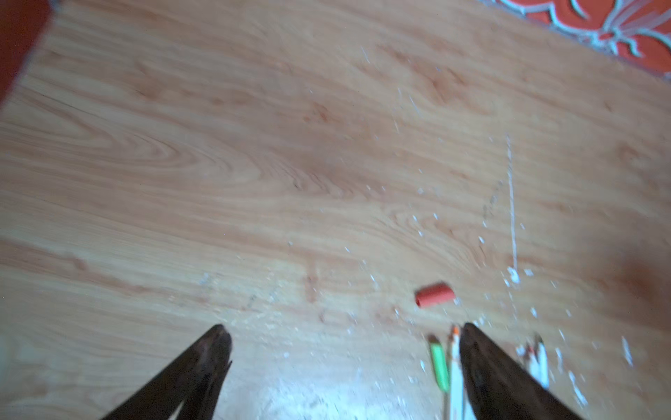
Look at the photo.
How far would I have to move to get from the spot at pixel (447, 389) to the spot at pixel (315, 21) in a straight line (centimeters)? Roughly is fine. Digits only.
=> 42
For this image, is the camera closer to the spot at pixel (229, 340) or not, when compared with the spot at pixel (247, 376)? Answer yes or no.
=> yes
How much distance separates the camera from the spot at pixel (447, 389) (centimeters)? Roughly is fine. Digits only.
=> 25
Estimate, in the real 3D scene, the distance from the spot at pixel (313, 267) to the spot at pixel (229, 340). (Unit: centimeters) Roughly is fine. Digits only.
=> 15
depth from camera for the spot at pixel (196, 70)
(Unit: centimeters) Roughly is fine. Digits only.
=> 26
